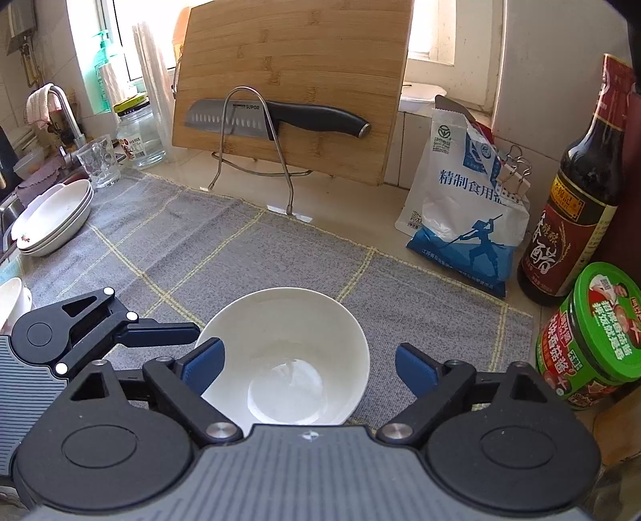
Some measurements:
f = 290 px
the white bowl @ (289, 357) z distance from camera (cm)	21.0
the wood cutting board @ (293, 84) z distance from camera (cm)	28.8
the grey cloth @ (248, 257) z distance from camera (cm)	30.5
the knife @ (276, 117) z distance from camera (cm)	29.7
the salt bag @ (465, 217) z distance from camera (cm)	24.3
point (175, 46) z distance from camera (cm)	39.3
